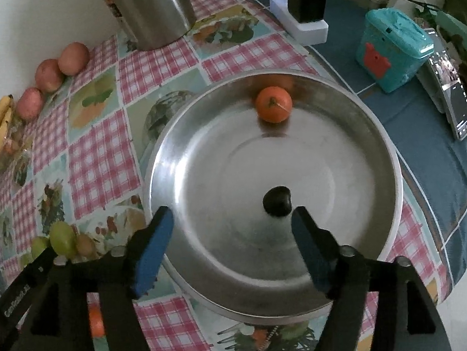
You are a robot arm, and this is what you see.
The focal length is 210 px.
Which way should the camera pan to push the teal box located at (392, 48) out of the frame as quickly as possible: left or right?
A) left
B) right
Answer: A) left
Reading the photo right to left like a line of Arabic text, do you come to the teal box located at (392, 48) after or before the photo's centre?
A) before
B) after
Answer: A) before
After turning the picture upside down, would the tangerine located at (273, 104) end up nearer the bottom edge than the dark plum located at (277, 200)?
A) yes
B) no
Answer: A) yes
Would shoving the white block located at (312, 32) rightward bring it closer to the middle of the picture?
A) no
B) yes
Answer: A) no
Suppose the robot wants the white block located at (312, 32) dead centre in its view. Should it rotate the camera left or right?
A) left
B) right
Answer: B) right
